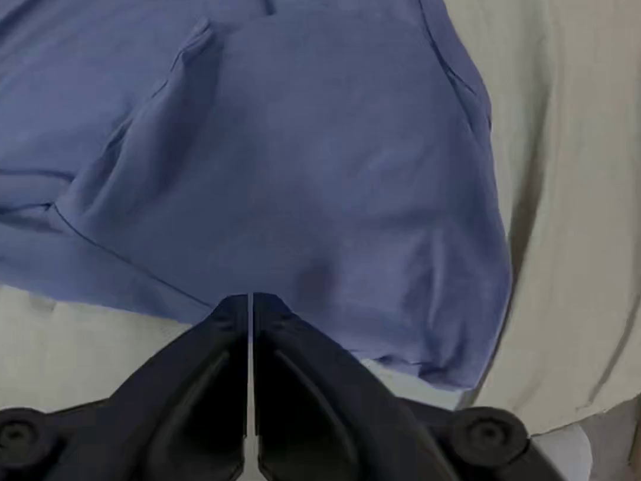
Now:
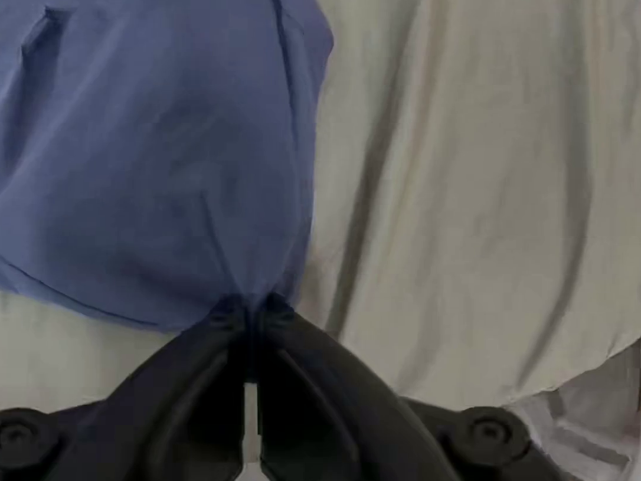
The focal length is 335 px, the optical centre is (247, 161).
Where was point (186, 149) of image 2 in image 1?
[370, 199]
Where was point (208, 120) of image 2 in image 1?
[390, 174]
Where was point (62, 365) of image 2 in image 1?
hidden
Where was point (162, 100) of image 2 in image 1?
[346, 147]
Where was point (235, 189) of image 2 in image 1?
[415, 241]
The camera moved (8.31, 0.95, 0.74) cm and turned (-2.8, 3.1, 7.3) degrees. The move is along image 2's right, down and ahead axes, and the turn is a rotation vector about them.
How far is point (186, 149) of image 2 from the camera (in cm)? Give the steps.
Match in image 1: (370, 199)
Lens distortion: small
Corrected for the turn = (370, 199) rotated by (2.8, -3.1, -7.3) degrees = (352, 168)
Parallax in x = 352 - 186 = 166 px
Pixels from centre = 352 - 247 = 105 px
Depth = (focal length * move right - pixels from centre * move ahead) / parallax = (335 * 8.31 - 105 * 0.74) / 166 = (2783.85 - 77.7) / 166 = 2706.15 / 166 = 16.3 cm
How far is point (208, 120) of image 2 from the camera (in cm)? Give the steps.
Match in image 1: (390, 174)
Lens distortion: too large to triangulate
Depth ~ 15.9 cm
